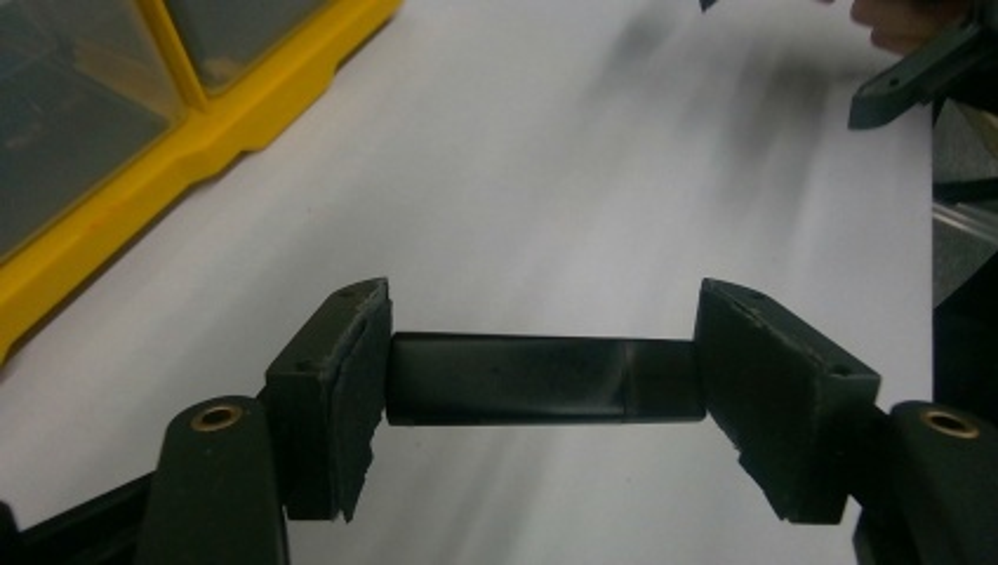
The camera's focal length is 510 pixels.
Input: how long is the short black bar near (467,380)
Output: 2.0 inches
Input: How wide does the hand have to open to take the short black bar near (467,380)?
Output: 0.5 inches
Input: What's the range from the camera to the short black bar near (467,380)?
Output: 3.3 inches
